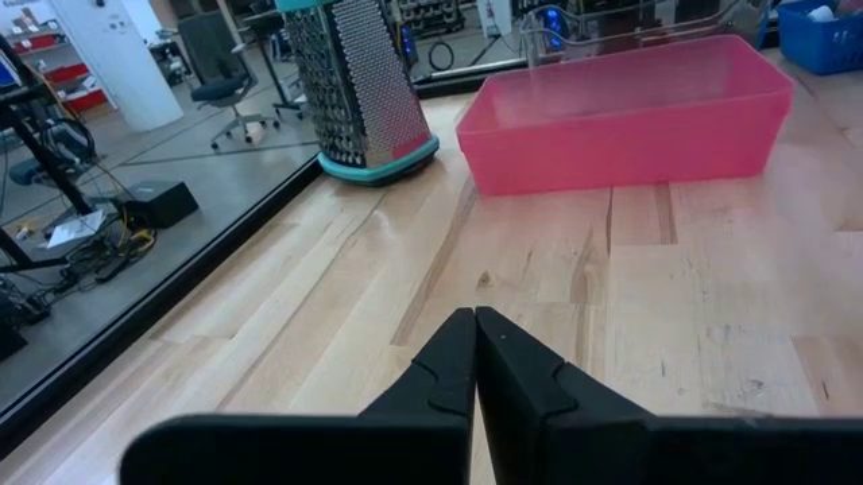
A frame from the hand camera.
In the end effector's own frame, reaching the pink tray at x=664, y=113 takes a move of 0.16 meters to the right, 0.04 meters up and 0.24 meters forward.
